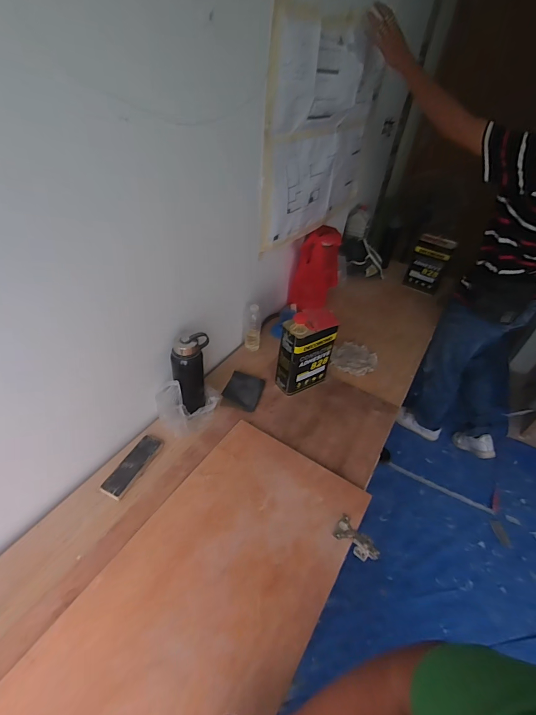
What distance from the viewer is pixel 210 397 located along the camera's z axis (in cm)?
105.6

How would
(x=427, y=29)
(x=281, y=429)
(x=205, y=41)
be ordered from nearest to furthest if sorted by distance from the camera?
(x=205, y=41) < (x=281, y=429) < (x=427, y=29)

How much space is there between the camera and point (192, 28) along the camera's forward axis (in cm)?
62.9

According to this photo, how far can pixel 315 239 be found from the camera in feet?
4.102

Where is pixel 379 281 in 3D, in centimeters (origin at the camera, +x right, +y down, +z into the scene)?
(56.6, -38.6, 175.9)

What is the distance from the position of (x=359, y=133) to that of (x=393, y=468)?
1446 millimetres

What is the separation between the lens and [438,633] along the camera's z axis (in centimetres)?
119.9

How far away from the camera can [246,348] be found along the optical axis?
128.9cm

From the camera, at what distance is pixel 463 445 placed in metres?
1.701

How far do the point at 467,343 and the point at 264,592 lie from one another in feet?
3.816

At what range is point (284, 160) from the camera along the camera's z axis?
1.028 metres

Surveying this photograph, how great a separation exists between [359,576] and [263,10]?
1.731 m

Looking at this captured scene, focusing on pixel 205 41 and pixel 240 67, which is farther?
pixel 240 67

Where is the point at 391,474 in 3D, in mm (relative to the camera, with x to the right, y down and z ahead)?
(574, 543, 1613)

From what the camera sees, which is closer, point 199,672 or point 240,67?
point 199,672

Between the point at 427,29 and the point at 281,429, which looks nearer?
the point at 281,429

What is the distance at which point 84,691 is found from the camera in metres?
0.578

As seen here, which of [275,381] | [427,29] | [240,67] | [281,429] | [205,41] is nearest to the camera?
[205,41]

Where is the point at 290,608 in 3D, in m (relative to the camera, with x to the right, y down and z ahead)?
(0.045, 0.498, 0.686)

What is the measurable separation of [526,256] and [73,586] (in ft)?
5.086

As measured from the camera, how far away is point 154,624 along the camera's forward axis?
2.145 ft

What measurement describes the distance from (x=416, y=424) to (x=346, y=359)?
788mm

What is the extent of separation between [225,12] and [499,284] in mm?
1108
